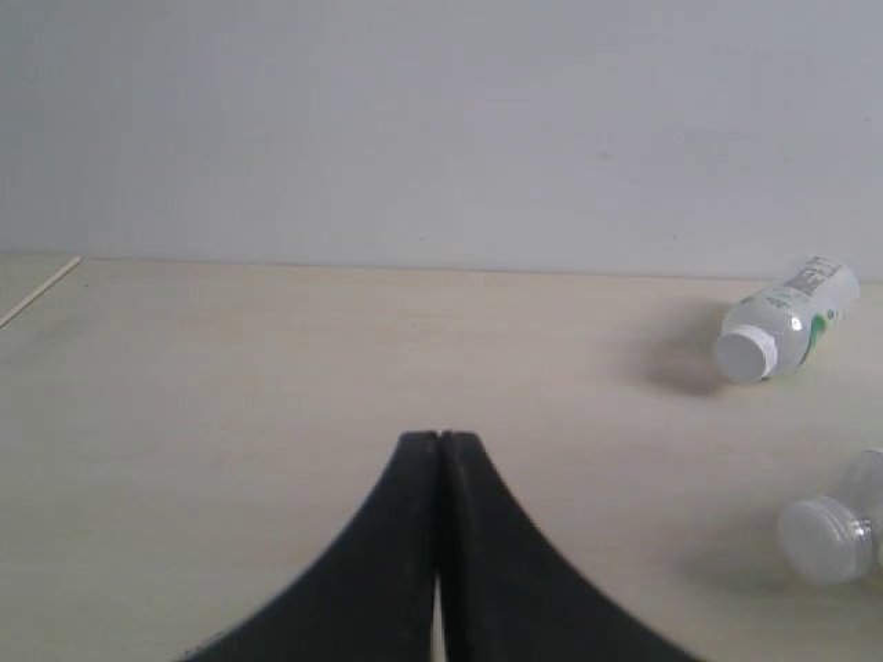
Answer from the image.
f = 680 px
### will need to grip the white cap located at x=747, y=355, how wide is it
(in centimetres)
~4 centimetres

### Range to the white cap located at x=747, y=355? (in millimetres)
~490 millimetres

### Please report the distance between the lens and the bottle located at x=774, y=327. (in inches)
~20 inches

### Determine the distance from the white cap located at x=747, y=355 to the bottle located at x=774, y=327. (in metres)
~0.03 metres

